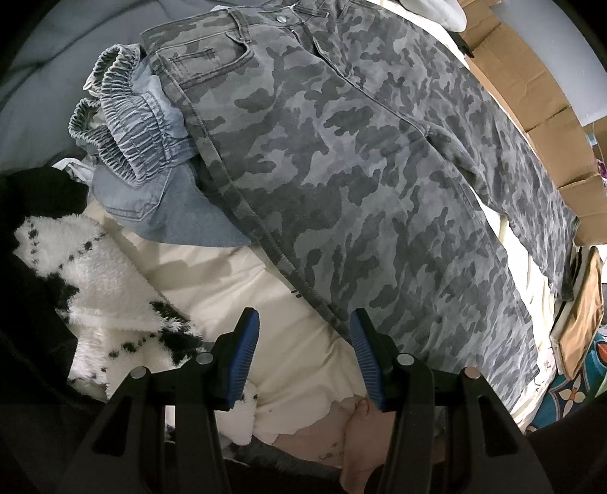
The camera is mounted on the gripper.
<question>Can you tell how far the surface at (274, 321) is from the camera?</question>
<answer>Roughly 26.8 cm.</answer>
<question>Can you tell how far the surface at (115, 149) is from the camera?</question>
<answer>Roughly 17.1 cm.</answer>
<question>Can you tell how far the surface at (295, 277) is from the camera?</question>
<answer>Roughly 24.8 cm.</answer>
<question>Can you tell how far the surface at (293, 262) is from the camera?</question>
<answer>Roughly 24.7 cm.</answer>
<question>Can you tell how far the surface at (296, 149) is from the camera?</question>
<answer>Roughly 25.1 cm.</answer>
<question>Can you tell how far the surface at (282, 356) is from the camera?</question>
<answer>Roughly 26.5 cm.</answer>
